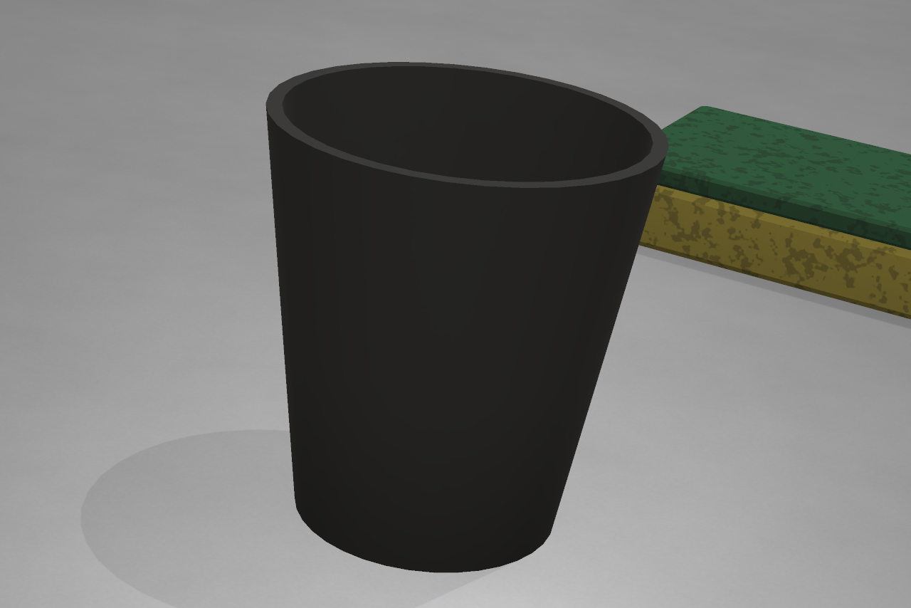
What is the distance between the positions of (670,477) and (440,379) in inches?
3.50

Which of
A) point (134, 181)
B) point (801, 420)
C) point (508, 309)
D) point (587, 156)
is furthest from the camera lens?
point (134, 181)

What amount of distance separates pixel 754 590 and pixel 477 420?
2.71 inches

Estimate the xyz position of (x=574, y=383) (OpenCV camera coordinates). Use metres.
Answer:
(0.022, 0.015, 0.358)

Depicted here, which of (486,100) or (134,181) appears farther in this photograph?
(134,181)

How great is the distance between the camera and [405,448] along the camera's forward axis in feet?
1.156

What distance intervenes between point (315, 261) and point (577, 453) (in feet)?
0.329

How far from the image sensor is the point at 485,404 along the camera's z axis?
0.347 m

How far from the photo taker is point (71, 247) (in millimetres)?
500

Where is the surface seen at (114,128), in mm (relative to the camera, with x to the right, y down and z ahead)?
(-106, -55, 595)

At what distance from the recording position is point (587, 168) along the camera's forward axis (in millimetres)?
384

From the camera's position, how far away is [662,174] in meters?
0.535

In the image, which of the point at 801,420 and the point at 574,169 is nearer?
the point at 574,169

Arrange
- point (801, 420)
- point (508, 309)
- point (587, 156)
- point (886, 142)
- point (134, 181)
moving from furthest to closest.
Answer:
point (886, 142) → point (134, 181) → point (801, 420) → point (587, 156) → point (508, 309)

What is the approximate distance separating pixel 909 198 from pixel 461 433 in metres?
0.226

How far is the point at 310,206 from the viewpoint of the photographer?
1.116 ft

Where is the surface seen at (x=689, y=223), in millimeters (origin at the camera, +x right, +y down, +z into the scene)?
(66, -22, 536)

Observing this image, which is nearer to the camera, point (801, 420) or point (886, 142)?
point (801, 420)

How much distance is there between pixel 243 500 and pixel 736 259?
7.80 inches

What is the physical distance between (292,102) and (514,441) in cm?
7.8

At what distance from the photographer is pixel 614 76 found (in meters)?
0.714

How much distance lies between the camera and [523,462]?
1.177 feet

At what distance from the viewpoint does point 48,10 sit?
0.716m
